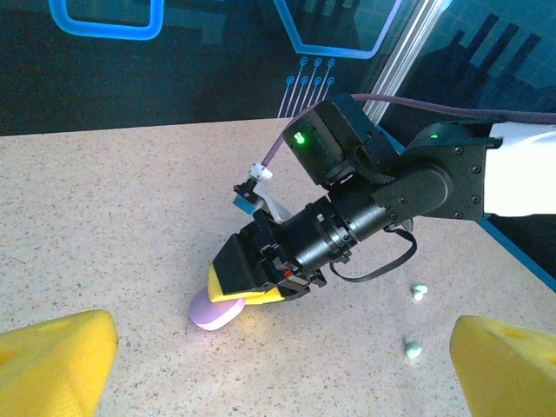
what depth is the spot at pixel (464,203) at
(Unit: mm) ~239 millimeters.
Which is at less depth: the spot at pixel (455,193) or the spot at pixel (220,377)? The spot at pixel (455,193).
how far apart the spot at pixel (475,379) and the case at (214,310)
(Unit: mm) ~291 millimeters.
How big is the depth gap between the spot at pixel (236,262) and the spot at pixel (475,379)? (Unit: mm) ~238 millimeters.
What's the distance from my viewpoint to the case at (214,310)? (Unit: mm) ~338 millimeters.
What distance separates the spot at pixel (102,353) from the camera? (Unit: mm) ~84 millimeters.
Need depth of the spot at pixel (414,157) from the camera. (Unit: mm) ~246 millimeters.
